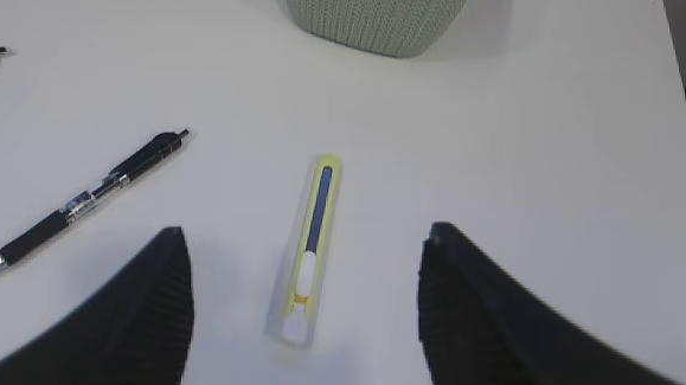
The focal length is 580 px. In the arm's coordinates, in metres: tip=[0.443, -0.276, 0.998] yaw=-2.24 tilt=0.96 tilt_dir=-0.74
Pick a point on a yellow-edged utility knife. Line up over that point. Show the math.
Yellow-edged utility knife: at (309, 242)
Spot straight below the gripper: (250, 378)
Error right in the image ≈ 0.033 m
Error up in the image ≈ 0.076 m
Image right, in the arm's axes = (cos(yaw), sin(yaw)) = (cos(-2.24), sin(-2.24)) = (-0.620, -0.784)
Image up, in the arm's axes = (-sin(yaw), cos(yaw)) = (0.784, -0.620)
Move = error right × image right + error up × image up = 0.033 × (-0.620, -0.784) + 0.076 × (0.784, -0.620) = (0.039, -0.073) m
Goal = tip + move = (0.443, -0.276) + (0.039, -0.073) = (0.482, -0.349) m
Length of the move = √(0.039² + (-0.073)²) = 0.083 m
Already lined up (within 0.02 m)? 0.083 ≥ 0.02, so no
